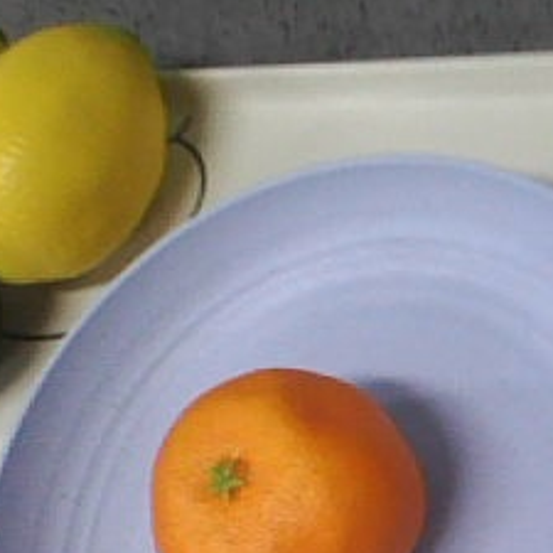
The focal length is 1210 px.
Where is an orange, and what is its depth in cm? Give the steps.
Location: (288, 497)
Edges: (153, 503), (426, 503)
Span in the image = 426 - 153 = 273 px
True span: about 7.0 cm
Depth = focal length * true span / span in the image = 1210 * 7.0 / 273 = 31.0 cm
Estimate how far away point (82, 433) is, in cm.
38.1
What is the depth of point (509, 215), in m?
0.353
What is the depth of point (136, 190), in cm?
39.6
